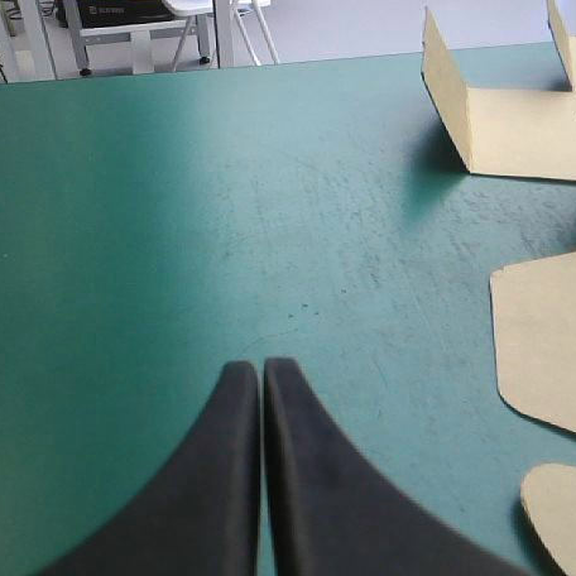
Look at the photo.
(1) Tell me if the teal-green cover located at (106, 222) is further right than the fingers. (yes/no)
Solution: no
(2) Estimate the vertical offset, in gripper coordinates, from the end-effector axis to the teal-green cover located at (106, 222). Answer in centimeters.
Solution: 9.1 centimetres down
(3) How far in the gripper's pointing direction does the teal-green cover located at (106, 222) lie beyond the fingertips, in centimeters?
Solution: 37.2 centimetres
